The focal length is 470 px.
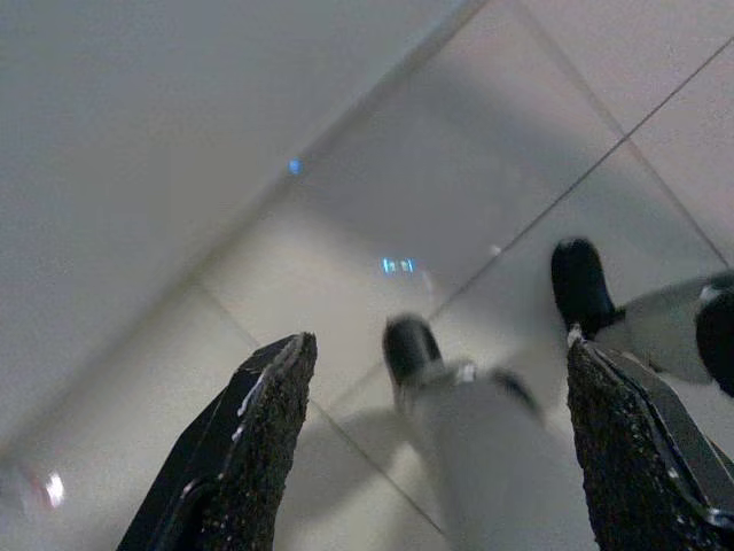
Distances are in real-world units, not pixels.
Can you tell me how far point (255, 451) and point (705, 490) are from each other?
6.9 cm

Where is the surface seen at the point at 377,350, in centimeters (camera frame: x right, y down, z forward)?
(0.8, 10.6, 64.7)

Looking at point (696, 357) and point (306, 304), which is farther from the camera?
point (306, 304)

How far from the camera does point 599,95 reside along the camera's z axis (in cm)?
67.2

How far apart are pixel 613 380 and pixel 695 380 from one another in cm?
41.2

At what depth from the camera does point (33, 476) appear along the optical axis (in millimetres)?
606

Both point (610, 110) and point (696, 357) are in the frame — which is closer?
point (696, 357)

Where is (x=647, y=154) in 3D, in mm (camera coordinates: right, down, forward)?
(399, -173, 675)

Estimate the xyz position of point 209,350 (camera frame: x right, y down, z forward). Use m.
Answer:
(-0.217, 0.102, 0.624)

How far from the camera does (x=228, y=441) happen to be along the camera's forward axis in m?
0.075

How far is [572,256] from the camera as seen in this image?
639mm

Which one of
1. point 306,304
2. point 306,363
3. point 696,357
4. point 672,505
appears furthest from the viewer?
point 306,304

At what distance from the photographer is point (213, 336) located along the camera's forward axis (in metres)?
0.626

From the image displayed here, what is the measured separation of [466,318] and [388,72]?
0.347m

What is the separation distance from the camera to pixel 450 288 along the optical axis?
656 mm

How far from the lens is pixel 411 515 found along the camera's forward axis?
25.25 inches

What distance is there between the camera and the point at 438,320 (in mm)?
654

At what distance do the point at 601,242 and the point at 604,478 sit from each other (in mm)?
656

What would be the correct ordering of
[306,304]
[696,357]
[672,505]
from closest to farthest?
[672,505] → [696,357] → [306,304]

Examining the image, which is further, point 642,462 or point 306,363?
point 306,363

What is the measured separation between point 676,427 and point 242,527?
74 mm

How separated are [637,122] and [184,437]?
0.767 m

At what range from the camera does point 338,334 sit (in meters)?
0.644
